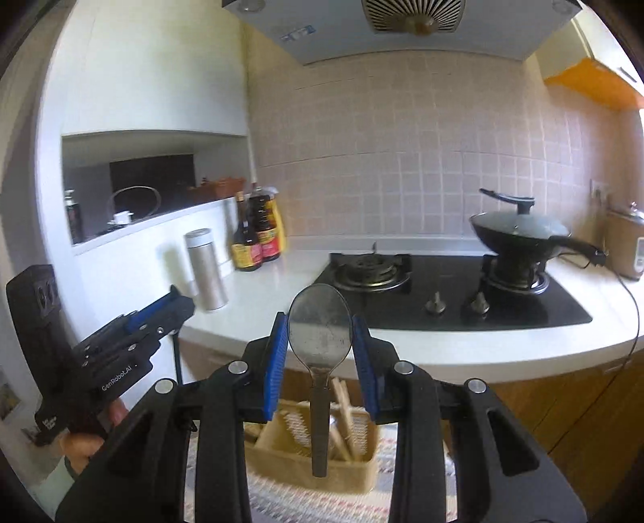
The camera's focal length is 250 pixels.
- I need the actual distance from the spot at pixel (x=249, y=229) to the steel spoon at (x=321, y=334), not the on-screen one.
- 73.6 centimeters
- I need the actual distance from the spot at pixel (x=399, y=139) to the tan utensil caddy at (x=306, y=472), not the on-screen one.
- 89.8 centimeters
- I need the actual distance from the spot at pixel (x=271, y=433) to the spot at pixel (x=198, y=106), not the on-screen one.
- 87.4 centimeters
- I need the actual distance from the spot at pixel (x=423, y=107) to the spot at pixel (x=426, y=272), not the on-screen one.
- 56.1 centimeters
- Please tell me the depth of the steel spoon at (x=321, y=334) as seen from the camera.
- 11.5 centimeters, roughly.
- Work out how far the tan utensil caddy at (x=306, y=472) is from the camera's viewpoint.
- 20.6 centimeters.
